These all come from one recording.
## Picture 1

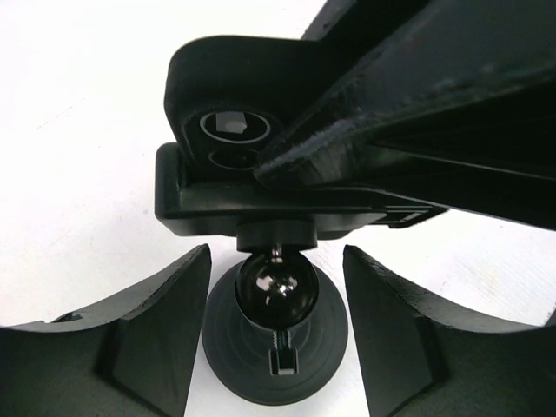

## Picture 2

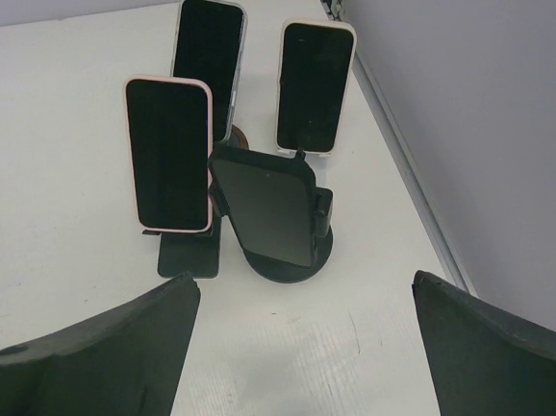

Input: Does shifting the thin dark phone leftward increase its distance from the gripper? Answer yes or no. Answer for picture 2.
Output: No.
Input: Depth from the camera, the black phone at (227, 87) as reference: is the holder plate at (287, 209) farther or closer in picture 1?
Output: Farther.
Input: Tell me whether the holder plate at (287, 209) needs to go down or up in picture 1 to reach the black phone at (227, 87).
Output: Up.
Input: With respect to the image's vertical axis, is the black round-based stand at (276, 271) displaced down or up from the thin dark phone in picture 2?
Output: Down.
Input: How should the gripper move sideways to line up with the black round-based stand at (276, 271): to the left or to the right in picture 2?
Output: Left.
